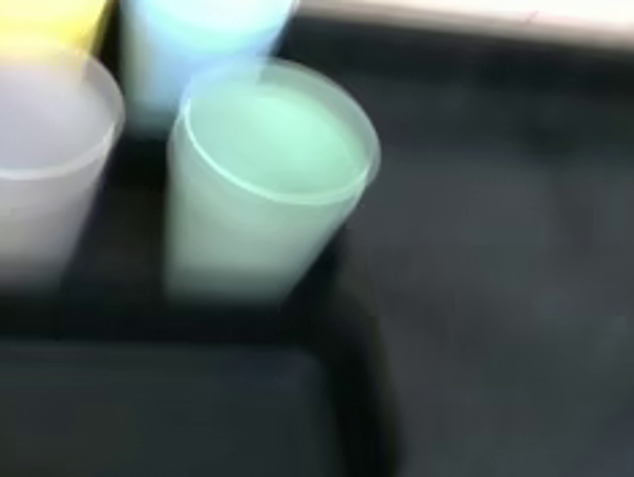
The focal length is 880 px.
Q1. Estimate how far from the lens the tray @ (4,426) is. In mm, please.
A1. 323 millimetres

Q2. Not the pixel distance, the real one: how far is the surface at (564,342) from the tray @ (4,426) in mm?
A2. 260 millimetres

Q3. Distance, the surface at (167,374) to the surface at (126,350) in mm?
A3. 19 millimetres

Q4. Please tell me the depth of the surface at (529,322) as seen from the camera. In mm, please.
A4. 440 millimetres

